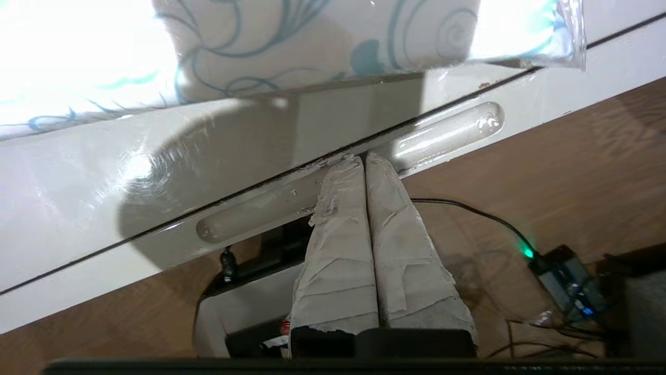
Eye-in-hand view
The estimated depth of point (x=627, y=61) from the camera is 26.4 cm.
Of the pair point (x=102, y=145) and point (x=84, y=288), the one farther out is point (x=84, y=288).
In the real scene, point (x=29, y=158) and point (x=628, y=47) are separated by 53.1 cm, point to point.
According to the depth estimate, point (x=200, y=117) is 28.7 cm from the camera.
